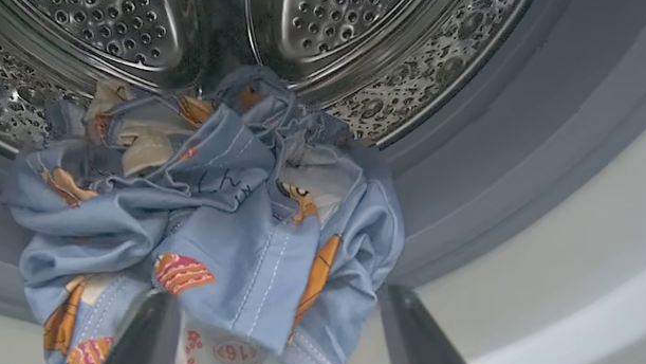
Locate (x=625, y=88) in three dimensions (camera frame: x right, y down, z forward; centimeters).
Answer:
(9.1, -2.8, 16.8)

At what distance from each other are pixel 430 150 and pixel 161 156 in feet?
0.38

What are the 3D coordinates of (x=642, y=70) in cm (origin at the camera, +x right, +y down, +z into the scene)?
(9.4, -3.3, 16.5)

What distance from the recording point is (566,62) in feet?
0.61

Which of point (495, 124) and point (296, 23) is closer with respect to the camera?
point (495, 124)

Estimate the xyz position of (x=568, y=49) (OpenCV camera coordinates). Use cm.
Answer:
(8.2, -4.4, 18.6)

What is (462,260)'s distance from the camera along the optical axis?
0.21 metres

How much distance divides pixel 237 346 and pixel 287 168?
0.07 m

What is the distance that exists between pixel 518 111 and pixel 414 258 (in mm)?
66

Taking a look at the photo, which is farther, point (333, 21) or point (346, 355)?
point (333, 21)

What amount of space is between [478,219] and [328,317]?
0.07 meters

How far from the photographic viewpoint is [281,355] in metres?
0.18

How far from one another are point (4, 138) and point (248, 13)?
296 mm

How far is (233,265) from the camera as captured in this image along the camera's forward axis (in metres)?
0.18

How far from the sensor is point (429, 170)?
0.22m

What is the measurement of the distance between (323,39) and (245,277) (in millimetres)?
388

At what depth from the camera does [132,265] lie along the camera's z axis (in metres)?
0.19

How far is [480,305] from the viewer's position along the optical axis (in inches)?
9.11

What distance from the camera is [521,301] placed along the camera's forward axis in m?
0.23

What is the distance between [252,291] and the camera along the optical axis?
0.17 m
